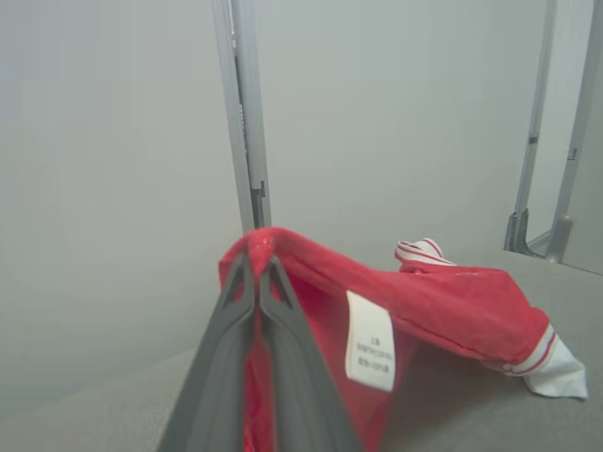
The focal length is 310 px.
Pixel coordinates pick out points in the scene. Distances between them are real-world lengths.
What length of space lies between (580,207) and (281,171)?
966 mm

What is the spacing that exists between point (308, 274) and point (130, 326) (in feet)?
1.924

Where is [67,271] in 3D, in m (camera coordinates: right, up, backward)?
(-0.395, -0.079, -0.480)

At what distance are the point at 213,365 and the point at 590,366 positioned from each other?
1.296ft

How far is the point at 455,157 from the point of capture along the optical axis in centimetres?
94.8

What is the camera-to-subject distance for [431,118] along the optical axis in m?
0.854

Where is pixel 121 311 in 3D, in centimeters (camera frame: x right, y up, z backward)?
(-33.6, -16.1, -54.8)

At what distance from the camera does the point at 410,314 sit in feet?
0.518

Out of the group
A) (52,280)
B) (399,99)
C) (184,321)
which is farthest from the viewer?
(399,99)

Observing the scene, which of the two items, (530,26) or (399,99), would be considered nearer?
(399,99)

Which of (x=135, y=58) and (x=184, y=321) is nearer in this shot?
(x=135, y=58)

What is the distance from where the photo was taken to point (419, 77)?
79.4 cm

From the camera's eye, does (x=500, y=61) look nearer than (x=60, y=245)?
No

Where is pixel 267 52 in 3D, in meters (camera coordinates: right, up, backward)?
(-0.064, 0.330, -0.580)

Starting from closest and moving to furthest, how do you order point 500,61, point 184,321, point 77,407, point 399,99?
1. point 77,407
2. point 184,321
3. point 399,99
4. point 500,61

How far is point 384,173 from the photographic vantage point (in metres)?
0.821

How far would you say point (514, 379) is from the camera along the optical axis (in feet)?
0.984

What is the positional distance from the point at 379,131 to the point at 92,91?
2.003 feet

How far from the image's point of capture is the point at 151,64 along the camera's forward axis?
1.554 feet

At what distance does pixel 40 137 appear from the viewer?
1.359 feet

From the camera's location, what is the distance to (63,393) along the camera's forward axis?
521 millimetres

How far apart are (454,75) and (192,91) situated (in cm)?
69.8

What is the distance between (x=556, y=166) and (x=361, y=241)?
0.788m
